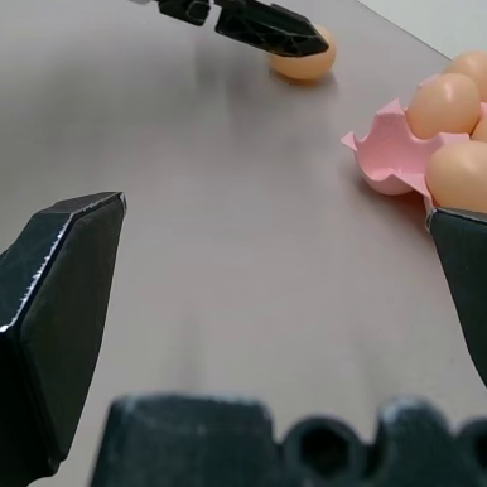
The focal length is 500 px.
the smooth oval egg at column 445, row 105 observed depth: 29 centimetres.
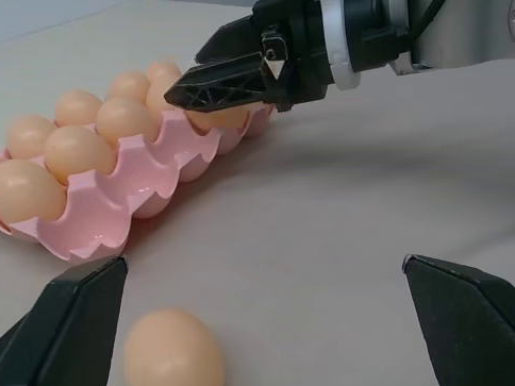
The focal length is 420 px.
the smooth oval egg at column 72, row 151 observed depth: 25 centimetres.
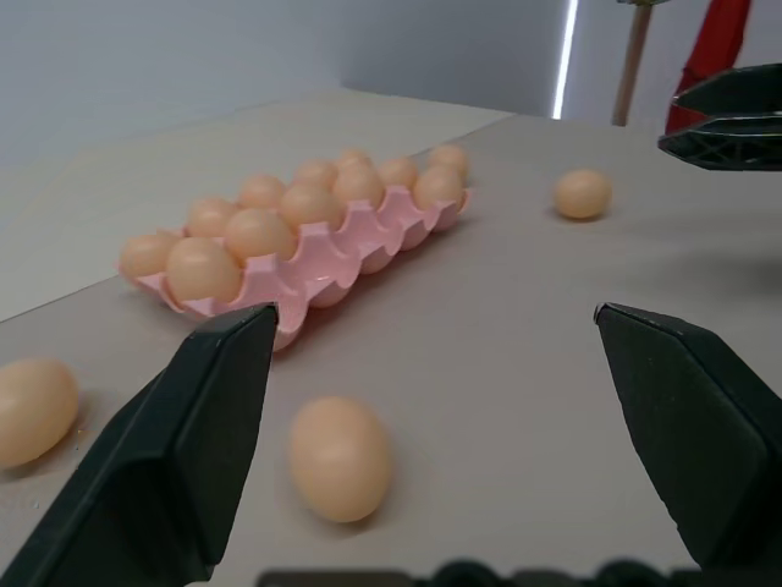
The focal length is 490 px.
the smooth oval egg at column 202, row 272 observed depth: 26 centimetres.
